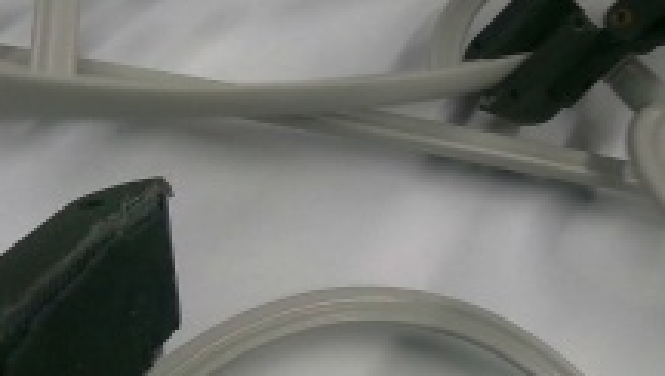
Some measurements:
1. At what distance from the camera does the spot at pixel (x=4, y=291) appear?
2.7 in
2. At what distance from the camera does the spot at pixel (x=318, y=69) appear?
9.3 in
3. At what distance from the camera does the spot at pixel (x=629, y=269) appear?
7.8 in
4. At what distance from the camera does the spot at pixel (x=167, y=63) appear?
9.1 in
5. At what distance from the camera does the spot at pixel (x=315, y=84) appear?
8.4 in
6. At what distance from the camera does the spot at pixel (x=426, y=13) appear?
10.1 in
